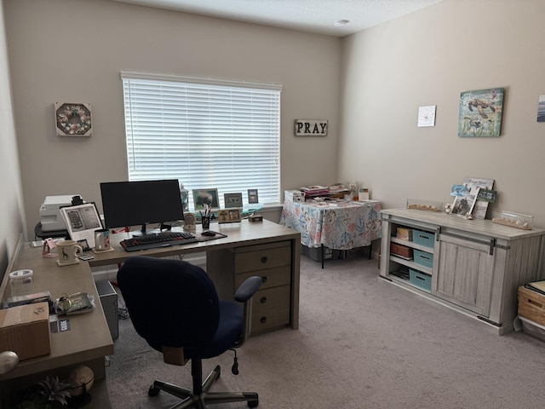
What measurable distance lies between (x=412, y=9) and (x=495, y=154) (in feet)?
5.65

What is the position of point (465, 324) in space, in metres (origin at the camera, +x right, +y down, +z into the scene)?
(1.51, 0.94, 2.98)

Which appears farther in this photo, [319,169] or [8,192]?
[319,169]

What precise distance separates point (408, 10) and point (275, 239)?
2858 mm

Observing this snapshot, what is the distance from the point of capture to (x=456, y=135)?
11.9 ft

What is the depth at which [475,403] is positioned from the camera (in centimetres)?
208

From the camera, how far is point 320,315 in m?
3.14

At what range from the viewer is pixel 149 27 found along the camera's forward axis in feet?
12.4

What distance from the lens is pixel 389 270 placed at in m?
3.88

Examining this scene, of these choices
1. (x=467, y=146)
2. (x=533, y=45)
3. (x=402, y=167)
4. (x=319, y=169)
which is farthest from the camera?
(x=319, y=169)

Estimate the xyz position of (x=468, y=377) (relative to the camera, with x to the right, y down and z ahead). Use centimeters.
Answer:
(119, 105, 231)

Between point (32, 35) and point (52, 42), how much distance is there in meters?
0.15

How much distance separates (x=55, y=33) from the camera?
3438 millimetres

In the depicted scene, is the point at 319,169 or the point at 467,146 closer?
the point at 467,146

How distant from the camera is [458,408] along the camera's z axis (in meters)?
2.04

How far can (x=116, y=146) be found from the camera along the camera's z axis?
3.80m

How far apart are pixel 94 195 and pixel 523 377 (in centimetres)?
375

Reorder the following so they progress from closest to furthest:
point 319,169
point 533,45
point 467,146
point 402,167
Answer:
point 533,45
point 467,146
point 402,167
point 319,169

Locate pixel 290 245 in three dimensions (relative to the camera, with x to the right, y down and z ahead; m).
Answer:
(0.14, 0.31, 2.83)

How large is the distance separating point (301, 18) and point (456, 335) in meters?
3.42

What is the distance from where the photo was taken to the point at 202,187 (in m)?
4.34

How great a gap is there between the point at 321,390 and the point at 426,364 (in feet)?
2.49

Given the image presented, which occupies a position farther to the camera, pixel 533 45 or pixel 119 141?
pixel 119 141
